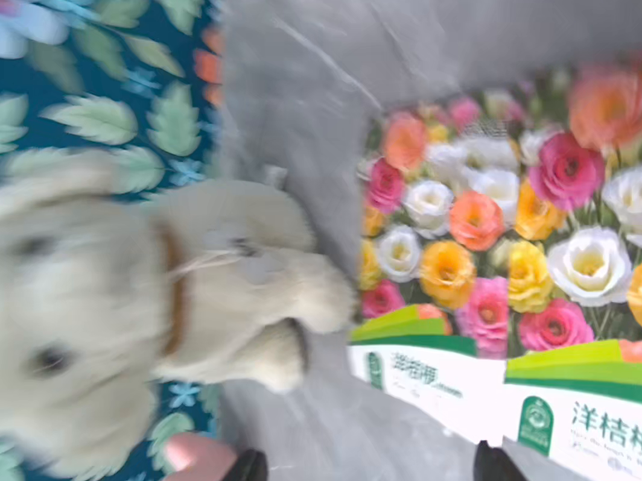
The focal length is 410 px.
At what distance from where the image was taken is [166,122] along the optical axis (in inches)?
18.74

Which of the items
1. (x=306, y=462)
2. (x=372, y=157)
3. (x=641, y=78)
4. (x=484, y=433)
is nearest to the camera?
(x=641, y=78)

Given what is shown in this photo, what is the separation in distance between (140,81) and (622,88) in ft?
1.474

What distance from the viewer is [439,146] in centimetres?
23.5

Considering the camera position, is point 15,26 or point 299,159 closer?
point 299,159

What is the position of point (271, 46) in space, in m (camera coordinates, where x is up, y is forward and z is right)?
(0.161, 0.365, -0.041)

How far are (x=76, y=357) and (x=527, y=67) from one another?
10.05 inches

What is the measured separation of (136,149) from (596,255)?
0.446 m

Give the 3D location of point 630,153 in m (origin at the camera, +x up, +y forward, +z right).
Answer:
(0.034, 0.162, 0.132)

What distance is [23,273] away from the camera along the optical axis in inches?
7.64

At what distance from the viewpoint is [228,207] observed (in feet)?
0.959

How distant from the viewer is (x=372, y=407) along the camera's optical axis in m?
0.278

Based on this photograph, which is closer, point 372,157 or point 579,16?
point 579,16

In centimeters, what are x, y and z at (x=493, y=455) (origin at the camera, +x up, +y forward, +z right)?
(-4.3, 8.3, 3.7)

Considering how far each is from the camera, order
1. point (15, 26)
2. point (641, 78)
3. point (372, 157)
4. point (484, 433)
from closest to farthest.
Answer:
1. point (641, 78)
2. point (484, 433)
3. point (372, 157)
4. point (15, 26)

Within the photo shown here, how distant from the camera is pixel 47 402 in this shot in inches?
7.85

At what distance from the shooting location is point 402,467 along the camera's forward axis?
0.259m

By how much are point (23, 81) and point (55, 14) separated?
69 mm

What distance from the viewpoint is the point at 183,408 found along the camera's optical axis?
0.504m

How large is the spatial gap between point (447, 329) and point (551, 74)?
0.135 metres

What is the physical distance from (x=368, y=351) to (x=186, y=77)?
0.372 metres

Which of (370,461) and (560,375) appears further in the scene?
(370,461)

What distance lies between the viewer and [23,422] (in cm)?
19.8
